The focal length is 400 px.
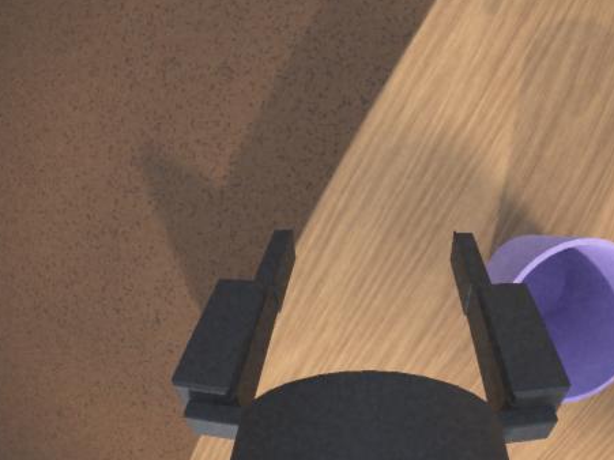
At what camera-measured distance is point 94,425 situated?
1.222 m

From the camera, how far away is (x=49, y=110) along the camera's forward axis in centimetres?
105.8

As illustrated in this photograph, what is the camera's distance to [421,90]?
0.797ft

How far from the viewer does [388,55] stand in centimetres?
82.3

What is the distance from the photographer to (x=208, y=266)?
39.29 inches

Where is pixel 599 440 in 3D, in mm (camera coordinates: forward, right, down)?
(249, 242, 189)

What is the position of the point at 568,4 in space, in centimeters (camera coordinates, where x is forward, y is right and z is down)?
(20.8, 17.7, -15.9)

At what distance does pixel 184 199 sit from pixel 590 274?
36.38 inches

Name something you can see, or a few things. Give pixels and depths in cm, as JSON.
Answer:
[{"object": "cup", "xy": [582, 302], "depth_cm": 21.2}]

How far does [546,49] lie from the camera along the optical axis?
218 millimetres

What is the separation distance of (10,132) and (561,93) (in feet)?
4.983

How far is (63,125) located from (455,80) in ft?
3.900

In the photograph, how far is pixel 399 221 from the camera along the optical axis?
260 millimetres

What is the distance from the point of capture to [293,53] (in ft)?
2.854
